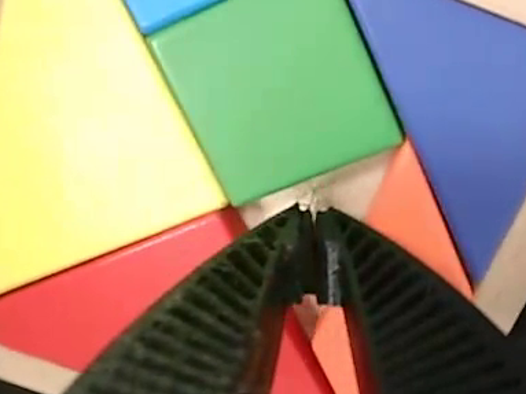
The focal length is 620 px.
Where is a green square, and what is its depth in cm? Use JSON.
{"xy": [269, 70], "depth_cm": 11.6}
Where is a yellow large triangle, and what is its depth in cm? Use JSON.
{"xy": [89, 161], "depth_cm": 12.7}
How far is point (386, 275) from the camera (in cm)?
10.9
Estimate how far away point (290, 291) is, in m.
0.118
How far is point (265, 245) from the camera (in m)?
0.115
